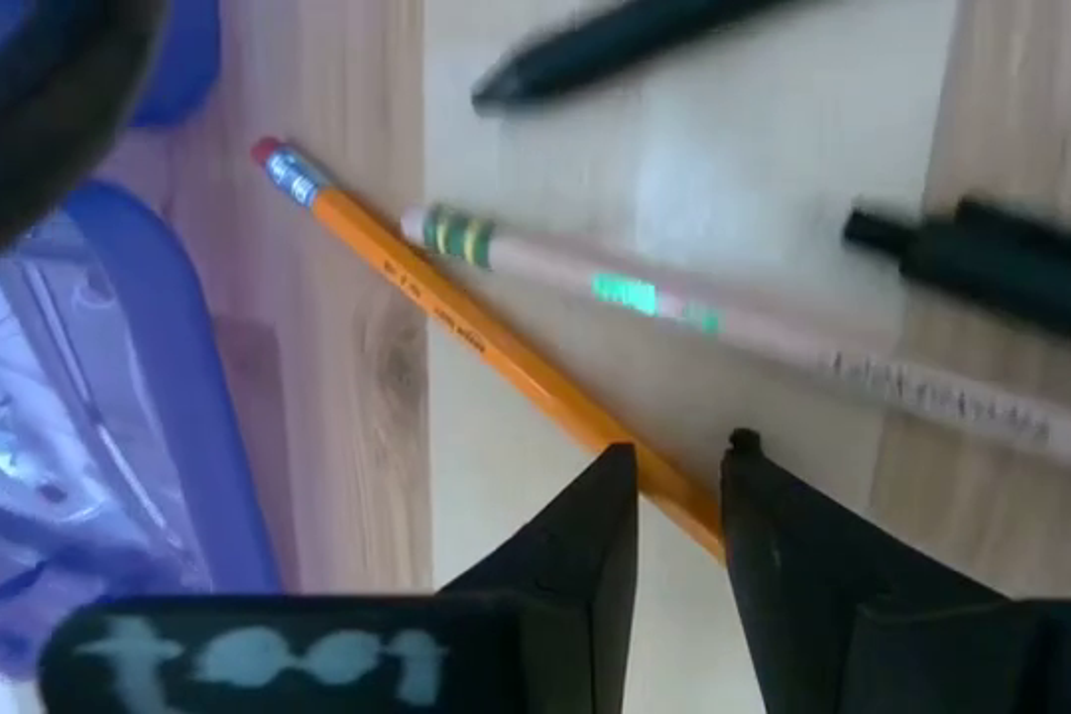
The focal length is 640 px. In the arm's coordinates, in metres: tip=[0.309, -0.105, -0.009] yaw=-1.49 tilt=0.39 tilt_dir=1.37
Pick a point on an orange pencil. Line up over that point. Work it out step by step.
Orange pencil: pixel (677, 494)
Where the gripper would land: (685, 475)
Gap right in the picture ≈ 0.000 m
Gap up in the picture ≈ -0.003 m
Picture right, in the arm's axes = (cos(yaw), sin(yaw)) = (cos(-1.49), sin(-1.49)) = (0.081, -0.997)
Picture up, in the arm's axes = (-sin(yaw), cos(yaw)) = (0.997, 0.081)
Move = gap right × picture right + gap up × picture up = 0.000 × (0.081, -0.997) + (-0.003) × (0.997, 0.081) = (-0.003, 0.000) m
Target = tip + move = (0.309, -0.105) + (-0.003, 0.000) = (0.306, -0.105) m
Distance to move = √((-0.003)² + 0.000²) = 0.003 m
Lined up before the move (within 0.02 m)? 0.003 < 0.02, so yes
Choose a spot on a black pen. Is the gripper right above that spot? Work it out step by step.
Black pen: pixel (607, 42)
Where the gripper would land: (685, 475)
Gap right in the picture ≈ -0.010 m
Gap up in the picture ≈ 0.067 m
Picture right, in the arm's axes = (cos(yaw), sin(yaw)) = (cos(-1.49), sin(-1.49)) = (0.081, -0.997)
Picture up, in the arm's axes = (-sin(yaw), cos(yaw)) = (0.997, 0.081)
Move = gap right × picture right + gap up × picture up = -0.010 × (0.081, -0.997) + 0.067 × (0.997, 0.081) = (0.066, 0.015) m
Target = tip + move = (0.309, -0.105) + (0.066, 0.015) = (0.375, -0.090) m
Distance to move = √(0.066² + 0.015²) = 0.068 m
Lined up (within 0.02 m)? 0.068 ≥ 0.02, so no
